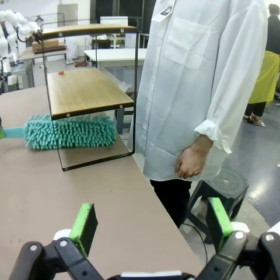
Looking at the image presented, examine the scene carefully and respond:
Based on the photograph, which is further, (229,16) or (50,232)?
(229,16)

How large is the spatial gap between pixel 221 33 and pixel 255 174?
67.10 inches

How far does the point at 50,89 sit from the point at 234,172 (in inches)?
45.27

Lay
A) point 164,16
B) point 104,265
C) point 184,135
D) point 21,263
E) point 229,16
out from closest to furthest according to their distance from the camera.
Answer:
point 21,263 < point 104,265 < point 229,16 < point 164,16 < point 184,135

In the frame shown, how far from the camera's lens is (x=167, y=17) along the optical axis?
537 millimetres

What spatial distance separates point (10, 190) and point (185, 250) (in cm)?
43.0

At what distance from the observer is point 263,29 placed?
0.404 metres

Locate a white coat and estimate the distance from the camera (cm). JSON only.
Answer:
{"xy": [207, 70], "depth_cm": 53.2}

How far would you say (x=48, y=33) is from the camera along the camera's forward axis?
0.357 metres

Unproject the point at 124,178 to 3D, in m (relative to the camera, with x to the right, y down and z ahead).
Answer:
(-0.039, 0.096, 0.521)

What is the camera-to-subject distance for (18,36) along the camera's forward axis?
2.021m

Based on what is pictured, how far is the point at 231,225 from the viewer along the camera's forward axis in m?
0.098

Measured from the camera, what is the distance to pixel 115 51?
222.2cm

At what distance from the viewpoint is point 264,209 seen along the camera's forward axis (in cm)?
142.8

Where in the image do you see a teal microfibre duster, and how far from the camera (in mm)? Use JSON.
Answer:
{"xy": [69, 132], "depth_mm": 604}

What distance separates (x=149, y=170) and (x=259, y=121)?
259.6 centimetres

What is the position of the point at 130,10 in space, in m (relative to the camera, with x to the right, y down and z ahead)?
(-0.327, -4.531, 6.416)

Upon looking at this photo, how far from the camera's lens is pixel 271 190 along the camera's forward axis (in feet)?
5.287

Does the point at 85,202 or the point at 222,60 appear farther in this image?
the point at 222,60
